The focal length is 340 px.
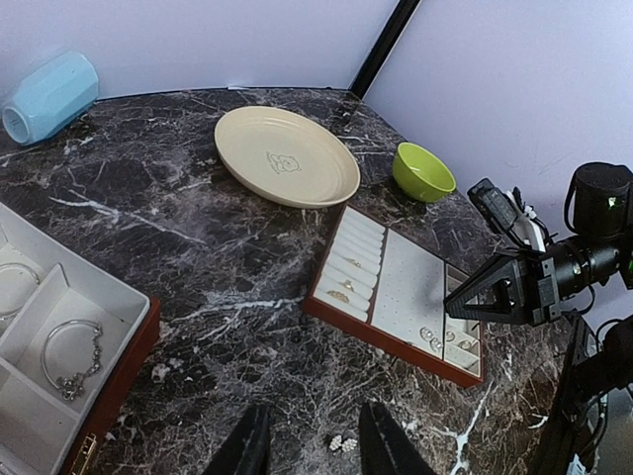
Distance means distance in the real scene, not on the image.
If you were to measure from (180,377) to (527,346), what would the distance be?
462 mm

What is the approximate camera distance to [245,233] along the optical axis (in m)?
0.345

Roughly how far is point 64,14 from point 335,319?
0.482m

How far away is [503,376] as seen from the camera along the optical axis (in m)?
0.357

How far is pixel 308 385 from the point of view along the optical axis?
266 millimetres

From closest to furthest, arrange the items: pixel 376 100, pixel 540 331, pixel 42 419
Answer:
pixel 42 419 < pixel 540 331 < pixel 376 100

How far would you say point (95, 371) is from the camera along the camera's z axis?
7.76 inches

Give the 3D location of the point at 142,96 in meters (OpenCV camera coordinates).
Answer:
(-0.241, -0.208, 0.426)

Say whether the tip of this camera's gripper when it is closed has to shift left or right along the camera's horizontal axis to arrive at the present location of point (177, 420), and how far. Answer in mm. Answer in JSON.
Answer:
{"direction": "left", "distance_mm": 96}

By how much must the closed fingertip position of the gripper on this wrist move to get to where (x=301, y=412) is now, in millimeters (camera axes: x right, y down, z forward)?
(-8, 84, 155)

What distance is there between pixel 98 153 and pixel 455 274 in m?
0.459

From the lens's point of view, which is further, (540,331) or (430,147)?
(430,147)

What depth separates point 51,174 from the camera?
28.4cm

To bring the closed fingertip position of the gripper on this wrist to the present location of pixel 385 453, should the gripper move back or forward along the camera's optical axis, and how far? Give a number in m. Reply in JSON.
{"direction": "back", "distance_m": 0.026}

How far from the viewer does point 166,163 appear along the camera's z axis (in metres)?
0.362

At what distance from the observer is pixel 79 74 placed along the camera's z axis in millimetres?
296

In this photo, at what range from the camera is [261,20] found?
0.487m

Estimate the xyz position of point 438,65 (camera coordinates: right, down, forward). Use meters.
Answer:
(0.288, -0.381, 0.645)

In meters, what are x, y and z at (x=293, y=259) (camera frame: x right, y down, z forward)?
(-0.015, 0.021, 0.347)

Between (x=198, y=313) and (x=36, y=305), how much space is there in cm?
13.3

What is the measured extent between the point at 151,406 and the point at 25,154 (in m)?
0.307

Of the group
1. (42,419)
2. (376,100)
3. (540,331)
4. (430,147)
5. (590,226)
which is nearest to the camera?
(42,419)

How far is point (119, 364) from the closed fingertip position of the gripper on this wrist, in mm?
135

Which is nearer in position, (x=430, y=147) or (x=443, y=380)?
(x=443, y=380)

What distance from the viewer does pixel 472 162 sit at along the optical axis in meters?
0.659

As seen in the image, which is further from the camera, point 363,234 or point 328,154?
point 328,154

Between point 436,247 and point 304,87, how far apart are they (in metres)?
0.453
